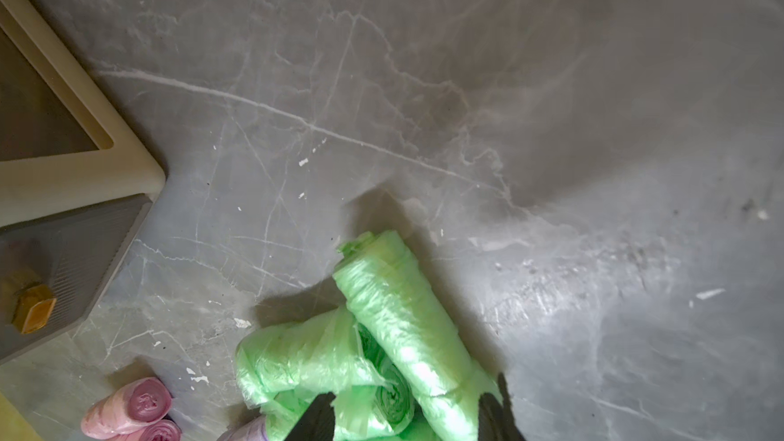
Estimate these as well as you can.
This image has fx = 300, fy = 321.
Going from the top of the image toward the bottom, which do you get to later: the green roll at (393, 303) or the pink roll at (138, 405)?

the pink roll

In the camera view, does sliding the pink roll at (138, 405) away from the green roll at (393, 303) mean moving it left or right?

left

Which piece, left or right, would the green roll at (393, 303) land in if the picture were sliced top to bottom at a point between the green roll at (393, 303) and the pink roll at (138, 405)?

right

